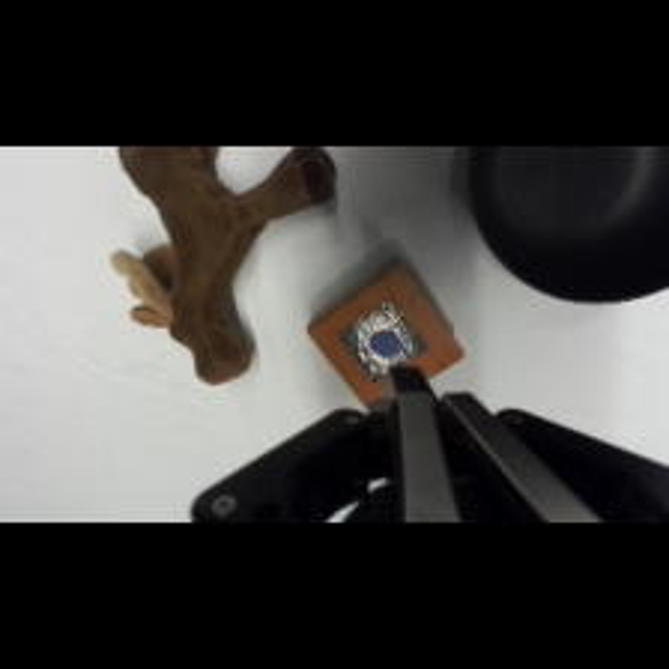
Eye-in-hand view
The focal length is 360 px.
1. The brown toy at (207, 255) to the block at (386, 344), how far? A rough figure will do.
15 cm or so.
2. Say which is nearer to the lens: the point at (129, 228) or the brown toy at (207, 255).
The brown toy at (207, 255) is nearer the lens.
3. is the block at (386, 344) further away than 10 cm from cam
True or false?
True
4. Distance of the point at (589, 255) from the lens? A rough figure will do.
Maybe 28 cm.
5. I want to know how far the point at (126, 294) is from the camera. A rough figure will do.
The point at (126, 294) sits about 32 cm away.
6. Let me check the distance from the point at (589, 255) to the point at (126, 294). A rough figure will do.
roughly 38 cm
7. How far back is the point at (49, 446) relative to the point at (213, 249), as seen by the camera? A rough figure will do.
Approximately 12 cm.
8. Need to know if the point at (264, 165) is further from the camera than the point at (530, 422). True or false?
True
